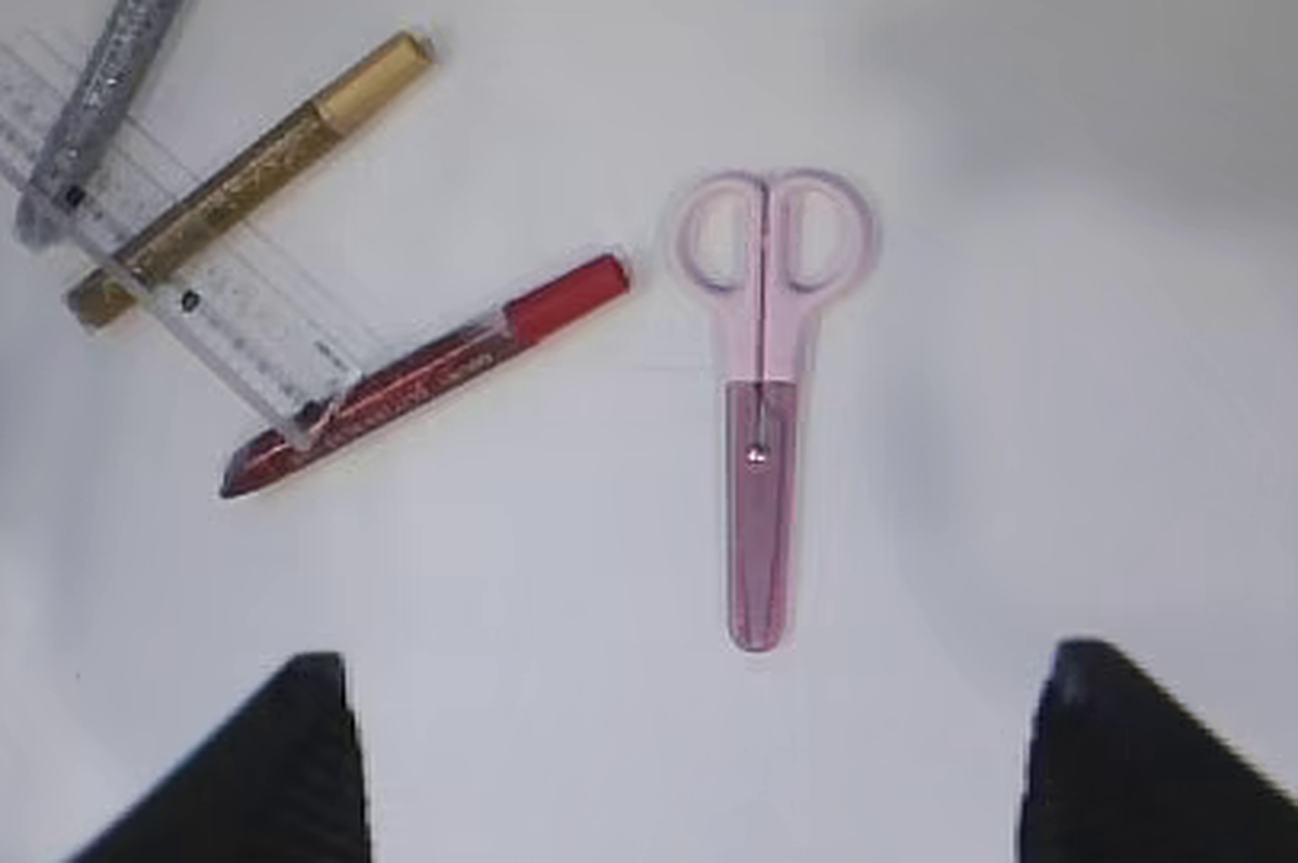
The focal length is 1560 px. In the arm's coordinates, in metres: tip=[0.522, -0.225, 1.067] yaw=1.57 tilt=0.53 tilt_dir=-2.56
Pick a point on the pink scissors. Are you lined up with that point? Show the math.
Pink scissors: at (768, 388)
Where the gripper would land: (1010, 472)
Offset right in the picture: about -0.061 m
Offset up in the picture: about 0.021 m
Picture right, in the arm's axes = (cos(yaw), sin(yaw)) = (cos(1.57), sin(1.57)) = (0.001, 1.000)
Picture up, in the arm's axes = (-sin(yaw), cos(yaw)) = (-1.000, 0.001)
Move = offset right * picture right + offset up * picture up = -0.061 * (0.001, 1.000) + 0.021 * (-1.000, 0.001) = (-0.021, -0.061) m
New position = tip + move = (0.522, -0.225) + (-0.021, -0.061) = (0.501, -0.286) m
Length of the move = sqrt((-0.021)^2 + (-0.061)^2) = 0.065 m
Lined up (within 0.02 m)? 0.065 >= 0.02, so no
